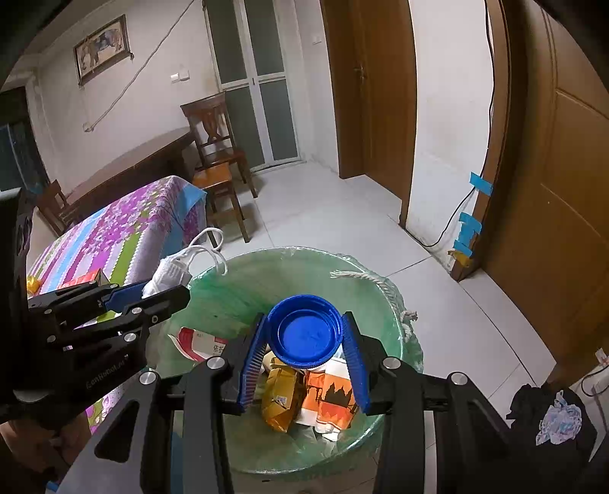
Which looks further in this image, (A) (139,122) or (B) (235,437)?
(A) (139,122)

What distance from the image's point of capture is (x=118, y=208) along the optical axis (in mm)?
483

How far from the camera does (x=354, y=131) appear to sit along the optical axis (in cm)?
171.0

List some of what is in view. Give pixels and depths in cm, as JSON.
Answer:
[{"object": "blue plastic lid", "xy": [304, 333], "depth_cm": 12.0}]

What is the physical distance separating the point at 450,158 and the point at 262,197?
1.484 m

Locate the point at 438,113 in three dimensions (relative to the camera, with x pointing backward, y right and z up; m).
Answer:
(-0.766, 0.598, 0.650)

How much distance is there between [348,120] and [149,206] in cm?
172.0

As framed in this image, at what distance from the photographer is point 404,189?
1239 millimetres

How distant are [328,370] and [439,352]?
824 mm

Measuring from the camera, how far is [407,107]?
114.4cm

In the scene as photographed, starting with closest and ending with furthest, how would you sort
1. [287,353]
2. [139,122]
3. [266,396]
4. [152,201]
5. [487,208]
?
1. [287,353]
2. [266,396]
3. [152,201]
4. [487,208]
5. [139,122]

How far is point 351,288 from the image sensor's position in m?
0.247

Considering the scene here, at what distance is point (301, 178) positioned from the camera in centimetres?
210.3

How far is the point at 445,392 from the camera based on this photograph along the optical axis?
0.207ft

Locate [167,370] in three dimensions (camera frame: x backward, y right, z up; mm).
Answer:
(-189, -139, -114)

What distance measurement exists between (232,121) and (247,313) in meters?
2.233

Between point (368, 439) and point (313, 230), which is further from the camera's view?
point (313, 230)

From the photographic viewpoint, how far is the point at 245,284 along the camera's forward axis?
0.292 meters
